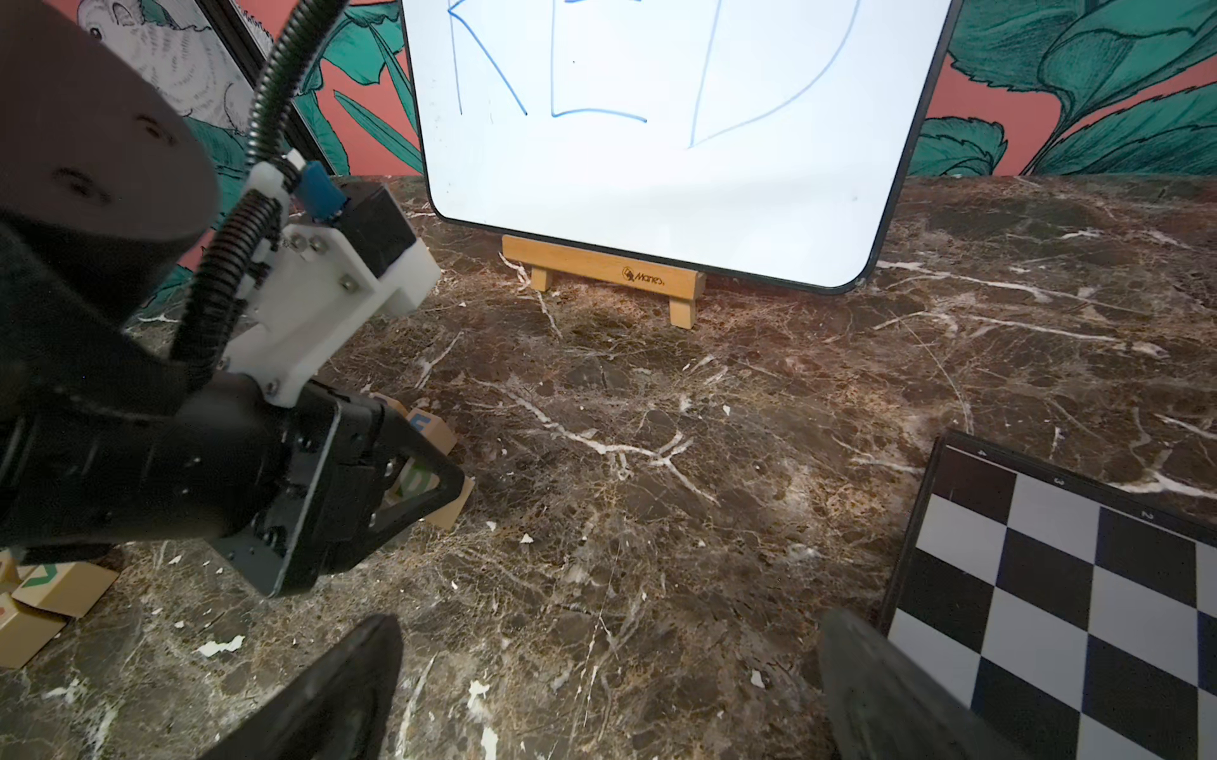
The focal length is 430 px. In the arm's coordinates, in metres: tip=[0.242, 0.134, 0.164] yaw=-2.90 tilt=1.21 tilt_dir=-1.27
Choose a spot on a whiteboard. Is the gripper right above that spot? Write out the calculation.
Whiteboard: at (695, 133)
Where the gripper would land: (656, 730)
Error right in the picture ≈ 0.062 m
Error up in the picture ≈ 0.308 m
Picture right, in the arm's axes = (cos(yaw), sin(yaw)) = (cos(-2.90), sin(-2.90)) = (-0.971, -0.239)
Picture up, in the arm's axes = (-sin(yaw), cos(yaw)) = (0.239, -0.971)
Move = error right × picture right + error up × picture up = 0.062 × (-0.971, -0.239) + 0.308 × (0.239, -0.971) = (0.013, -0.314) m
New position = tip + move = (0.242, 0.134) + (0.013, -0.314) = (0.255, -0.180) m
Distance to move = √(0.013² + (-0.314)²) = 0.314 m
Lined up (within 0.02 m)? 0.314 ≥ 0.02, so no
